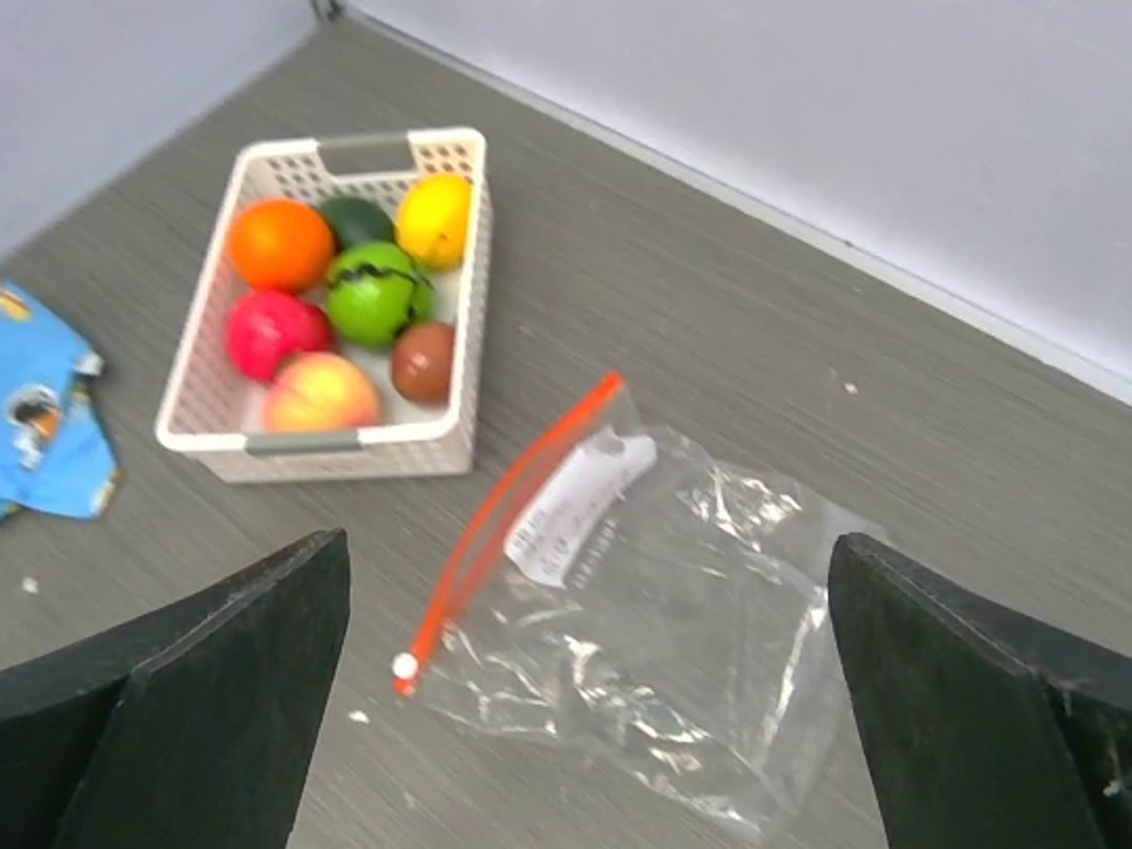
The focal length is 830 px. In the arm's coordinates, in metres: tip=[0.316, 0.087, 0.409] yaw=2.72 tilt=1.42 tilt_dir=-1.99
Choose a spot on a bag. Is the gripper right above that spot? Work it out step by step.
Bag: at (632, 608)
Going straight down, the gripper lands at: (625, 828)
Gap right in the image: about 0.007 m
Gap up in the image: about 0.136 m
Image right, in the arm's axes = (cos(yaw), sin(yaw)) = (cos(2.72), sin(2.72)) = (-0.912, 0.409)
Image up, in the arm's axes = (-sin(yaw), cos(yaw)) = (-0.409, -0.912)
Move = gap right * image right + gap up * image up = 0.007 * (-0.912, 0.409) + 0.136 * (-0.409, -0.912) = (-0.062, -0.121) m
Target = tip + move = (0.316, 0.087) + (-0.062, -0.121) = (0.254, -0.034) m
Length of the move = sqrt((-0.062)^2 + (-0.121)^2) = 0.136 m
Lined up (within 0.02 m)? 0.136 >= 0.02, so no
